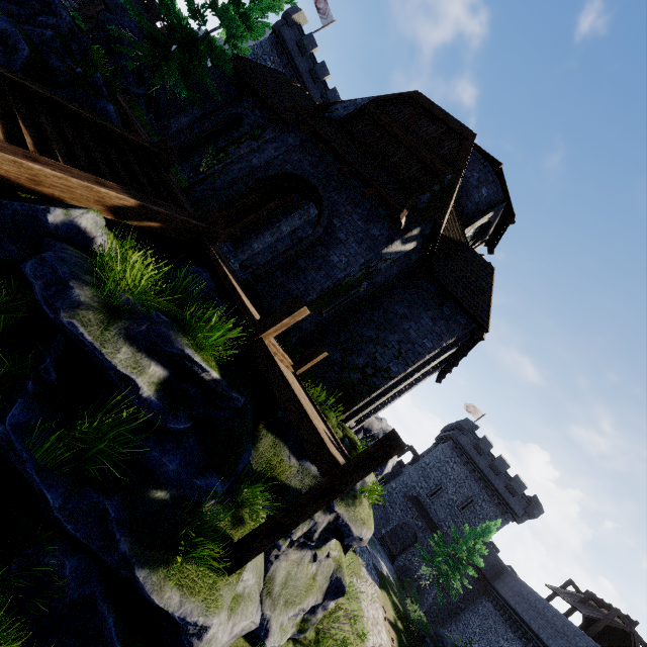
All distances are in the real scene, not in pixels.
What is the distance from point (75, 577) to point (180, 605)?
1.25 m

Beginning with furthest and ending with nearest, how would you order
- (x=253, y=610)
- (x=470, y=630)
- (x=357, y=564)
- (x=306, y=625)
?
(x=470, y=630), (x=357, y=564), (x=306, y=625), (x=253, y=610)

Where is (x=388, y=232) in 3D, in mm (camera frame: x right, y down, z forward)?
(1940, -2722, 9625)

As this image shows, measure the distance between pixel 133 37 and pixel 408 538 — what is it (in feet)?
177

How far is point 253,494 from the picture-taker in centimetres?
550

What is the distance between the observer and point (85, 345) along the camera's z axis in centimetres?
386

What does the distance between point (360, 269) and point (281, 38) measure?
35.3 metres

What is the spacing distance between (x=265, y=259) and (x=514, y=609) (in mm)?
37705

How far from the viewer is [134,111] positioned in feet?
48.3

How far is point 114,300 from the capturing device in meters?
4.29

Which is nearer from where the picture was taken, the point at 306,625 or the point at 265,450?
the point at 265,450

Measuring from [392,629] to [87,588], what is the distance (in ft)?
75.5

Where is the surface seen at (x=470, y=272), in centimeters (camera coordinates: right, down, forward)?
(579, -201, 1273)

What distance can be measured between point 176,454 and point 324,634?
382 inches

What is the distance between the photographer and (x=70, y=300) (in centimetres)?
393

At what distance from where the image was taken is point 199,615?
163 inches

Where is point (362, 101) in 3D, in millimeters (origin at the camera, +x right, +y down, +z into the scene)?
(1424, -8119, 11836)

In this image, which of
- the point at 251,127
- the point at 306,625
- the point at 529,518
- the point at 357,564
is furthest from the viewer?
the point at 529,518

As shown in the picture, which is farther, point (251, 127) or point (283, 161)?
point (251, 127)

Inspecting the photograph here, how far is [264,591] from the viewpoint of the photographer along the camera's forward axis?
739cm

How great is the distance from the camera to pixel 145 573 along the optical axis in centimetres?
380

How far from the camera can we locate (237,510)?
546 centimetres

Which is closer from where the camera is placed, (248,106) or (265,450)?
(265,450)
